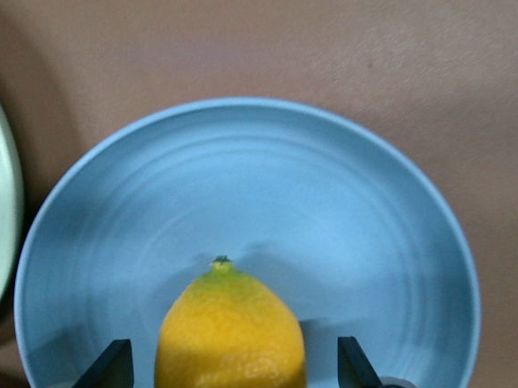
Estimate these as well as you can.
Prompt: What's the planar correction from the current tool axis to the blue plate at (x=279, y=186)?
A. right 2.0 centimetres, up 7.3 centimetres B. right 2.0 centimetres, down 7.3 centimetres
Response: A

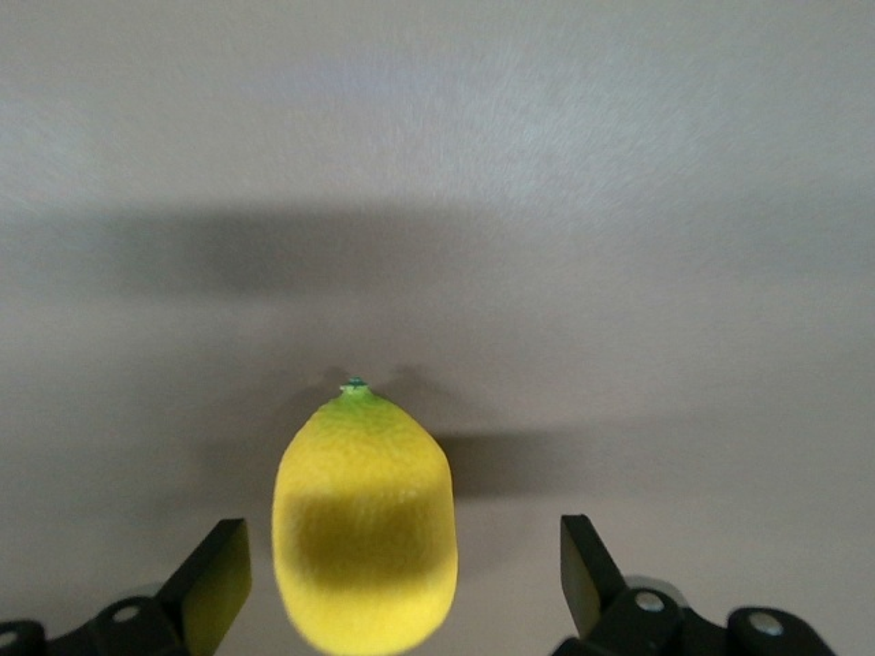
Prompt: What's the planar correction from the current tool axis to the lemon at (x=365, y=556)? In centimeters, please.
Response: Left 1.0 centimetres, down 0.3 centimetres.

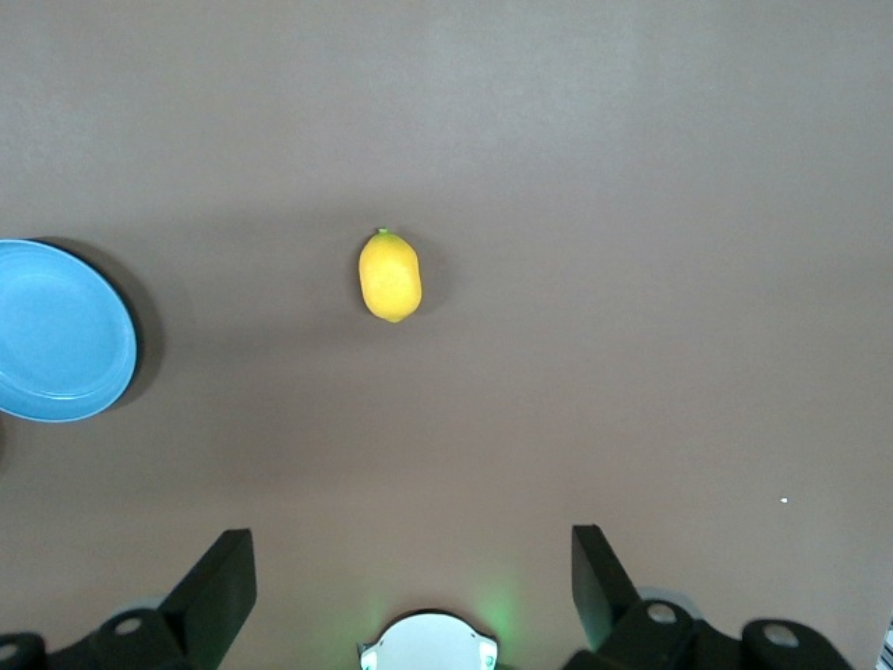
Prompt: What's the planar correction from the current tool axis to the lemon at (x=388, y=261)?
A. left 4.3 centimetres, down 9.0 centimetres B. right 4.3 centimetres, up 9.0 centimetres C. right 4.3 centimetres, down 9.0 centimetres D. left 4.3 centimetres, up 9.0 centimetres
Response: D

